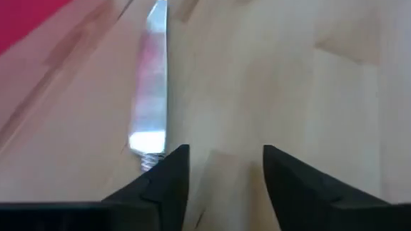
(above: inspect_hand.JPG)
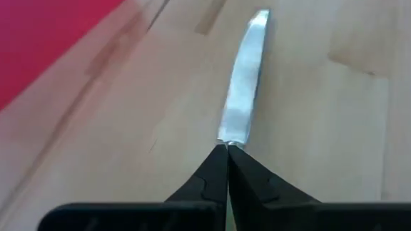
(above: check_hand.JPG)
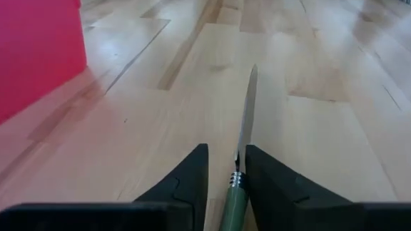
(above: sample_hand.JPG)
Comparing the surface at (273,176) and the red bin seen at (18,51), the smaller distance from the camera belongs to the surface at (273,176).
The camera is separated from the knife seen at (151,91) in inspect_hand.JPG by 13 centimetres.
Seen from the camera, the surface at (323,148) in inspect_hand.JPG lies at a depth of 12 centimetres.
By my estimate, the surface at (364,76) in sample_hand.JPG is 22 centimetres from the camera.
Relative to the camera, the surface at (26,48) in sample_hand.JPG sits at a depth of 14 centimetres.
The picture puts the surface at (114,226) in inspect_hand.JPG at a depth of 4 centimetres.
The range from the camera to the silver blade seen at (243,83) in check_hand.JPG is 15 centimetres.
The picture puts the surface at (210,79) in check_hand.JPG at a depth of 16 centimetres.
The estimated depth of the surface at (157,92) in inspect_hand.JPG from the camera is 13 centimetres.
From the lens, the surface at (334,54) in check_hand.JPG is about 17 centimetres away.
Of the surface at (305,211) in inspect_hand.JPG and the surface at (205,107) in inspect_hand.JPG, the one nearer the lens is the surface at (305,211) in inspect_hand.JPG.
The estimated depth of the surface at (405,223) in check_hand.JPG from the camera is 4 centimetres.
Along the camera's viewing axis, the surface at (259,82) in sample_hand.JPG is 21 centimetres out.
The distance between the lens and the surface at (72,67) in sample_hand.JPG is 19 centimetres.
